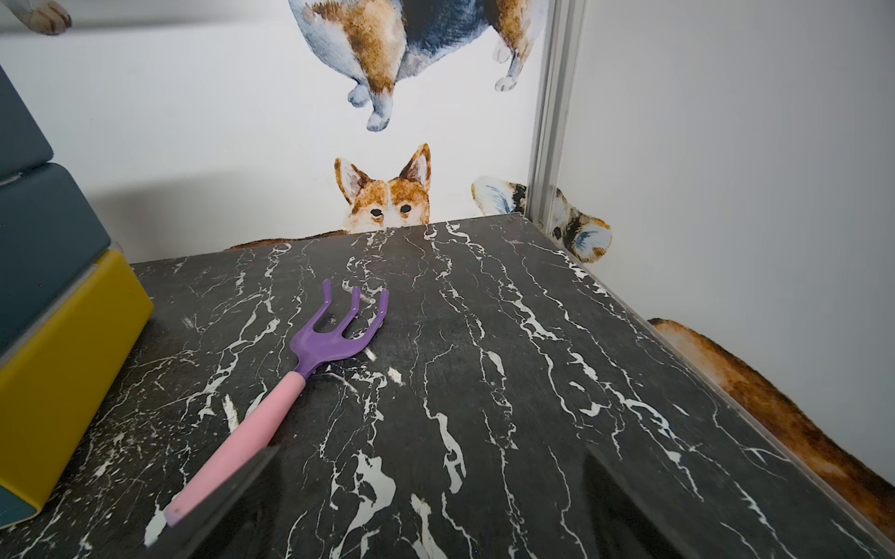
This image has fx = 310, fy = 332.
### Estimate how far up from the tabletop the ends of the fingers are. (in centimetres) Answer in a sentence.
I'd estimate 11.5 centimeters.

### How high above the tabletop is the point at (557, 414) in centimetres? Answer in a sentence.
Its height is 0.0 centimeters.

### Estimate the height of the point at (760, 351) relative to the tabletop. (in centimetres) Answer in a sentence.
Its height is 1.9 centimeters.

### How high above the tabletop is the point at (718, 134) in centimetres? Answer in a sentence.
Its height is 15.1 centimeters.

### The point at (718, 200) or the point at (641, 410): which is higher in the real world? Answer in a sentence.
It's the point at (718, 200).

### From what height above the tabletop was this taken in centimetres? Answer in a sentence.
The camera is at 21.0 centimeters.

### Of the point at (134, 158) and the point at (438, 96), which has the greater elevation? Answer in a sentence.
The point at (438, 96) is higher.

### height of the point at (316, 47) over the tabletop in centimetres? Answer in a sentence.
Its height is 21.9 centimeters.

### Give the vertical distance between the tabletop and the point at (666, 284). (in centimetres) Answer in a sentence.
Its height is 2.0 centimeters.

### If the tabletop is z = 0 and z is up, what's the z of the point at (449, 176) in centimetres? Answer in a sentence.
Its height is 5.1 centimeters.

